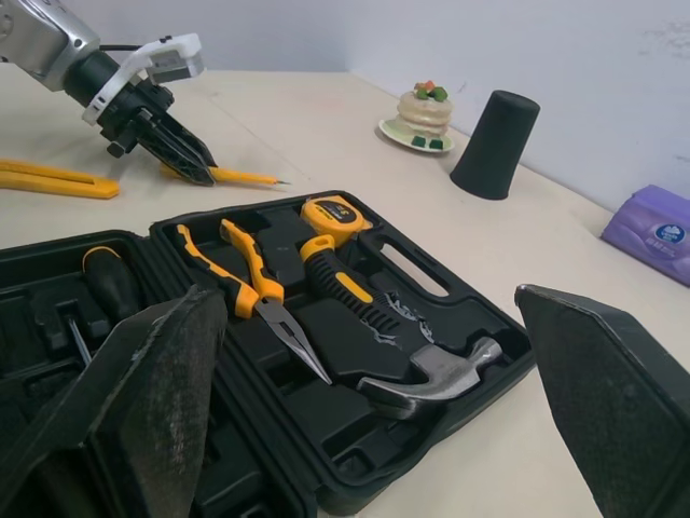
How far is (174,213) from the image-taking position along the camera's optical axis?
35.8cm

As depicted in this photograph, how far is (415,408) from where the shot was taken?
0.234 m

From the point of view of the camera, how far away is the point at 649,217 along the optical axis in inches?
19.00

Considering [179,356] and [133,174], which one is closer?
[179,356]

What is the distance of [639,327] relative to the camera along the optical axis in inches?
2.74

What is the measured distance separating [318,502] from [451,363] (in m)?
0.116

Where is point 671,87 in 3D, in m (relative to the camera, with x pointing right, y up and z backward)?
(0.413, 0.219, -0.527)

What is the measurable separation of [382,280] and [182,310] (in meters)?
0.245

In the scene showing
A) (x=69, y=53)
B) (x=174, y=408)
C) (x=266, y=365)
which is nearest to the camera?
(x=174, y=408)

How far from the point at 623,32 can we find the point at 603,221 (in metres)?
0.249

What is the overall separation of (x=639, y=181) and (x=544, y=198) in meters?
0.129

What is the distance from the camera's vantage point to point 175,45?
0.343m

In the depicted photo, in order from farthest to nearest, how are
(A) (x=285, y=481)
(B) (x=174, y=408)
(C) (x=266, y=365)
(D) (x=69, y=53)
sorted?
(D) (x=69, y=53)
(C) (x=266, y=365)
(A) (x=285, y=481)
(B) (x=174, y=408)

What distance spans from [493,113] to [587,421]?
0.504 m

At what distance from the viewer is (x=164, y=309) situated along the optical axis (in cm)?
7.8

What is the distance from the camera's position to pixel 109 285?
24.7 cm

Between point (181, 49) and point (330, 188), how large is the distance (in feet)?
0.636

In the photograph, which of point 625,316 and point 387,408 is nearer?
point 625,316

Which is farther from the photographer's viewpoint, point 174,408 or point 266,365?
point 266,365

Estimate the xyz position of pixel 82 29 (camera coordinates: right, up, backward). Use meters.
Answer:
(-0.215, 0.188, -0.339)

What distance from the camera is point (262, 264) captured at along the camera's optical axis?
29.7 cm

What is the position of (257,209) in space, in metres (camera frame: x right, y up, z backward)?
(-0.073, 0.041, -0.343)

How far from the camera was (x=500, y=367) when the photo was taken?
0.266 m
